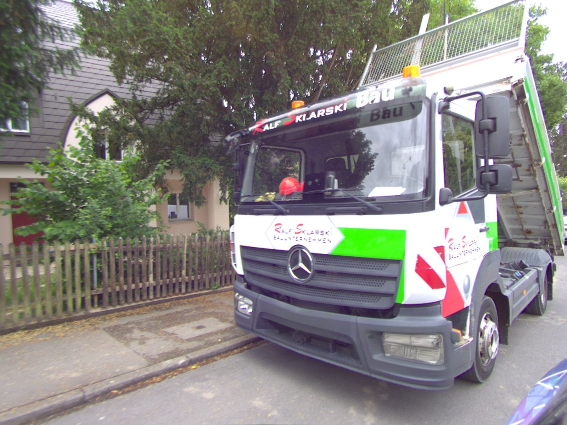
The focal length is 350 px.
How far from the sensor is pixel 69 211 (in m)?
5.58

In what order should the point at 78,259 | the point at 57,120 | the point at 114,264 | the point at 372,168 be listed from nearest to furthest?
the point at 372,168 < the point at 78,259 < the point at 114,264 < the point at 57,120

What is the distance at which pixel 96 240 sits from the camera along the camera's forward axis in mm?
4881

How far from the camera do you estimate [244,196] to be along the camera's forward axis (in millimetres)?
3780

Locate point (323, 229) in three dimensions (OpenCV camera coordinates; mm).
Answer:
(331, 135, 2921)

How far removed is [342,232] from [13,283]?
30.9ft

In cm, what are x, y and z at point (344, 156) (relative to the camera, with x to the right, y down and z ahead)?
(76, -68, 445)

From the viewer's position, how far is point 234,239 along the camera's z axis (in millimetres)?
3858

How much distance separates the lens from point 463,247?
23.3 ft

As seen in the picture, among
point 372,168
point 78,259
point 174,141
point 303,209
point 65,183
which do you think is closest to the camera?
point 303,209

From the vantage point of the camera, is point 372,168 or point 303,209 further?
point 372,168

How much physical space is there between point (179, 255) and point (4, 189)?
30.7ft

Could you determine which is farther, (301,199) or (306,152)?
(306,152)

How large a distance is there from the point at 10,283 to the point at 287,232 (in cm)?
946

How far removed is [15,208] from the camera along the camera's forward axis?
5.09 meters

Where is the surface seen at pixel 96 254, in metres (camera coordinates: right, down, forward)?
(-2.57, 0.56, 4.73)

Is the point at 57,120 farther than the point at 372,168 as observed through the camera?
Yes

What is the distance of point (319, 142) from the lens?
15.8ft

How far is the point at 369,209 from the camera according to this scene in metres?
2.67

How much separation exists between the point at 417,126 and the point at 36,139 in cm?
1193

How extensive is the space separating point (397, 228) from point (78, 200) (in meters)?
5.19

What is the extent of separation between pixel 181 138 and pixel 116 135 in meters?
1.45

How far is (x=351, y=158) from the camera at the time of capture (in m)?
4.46
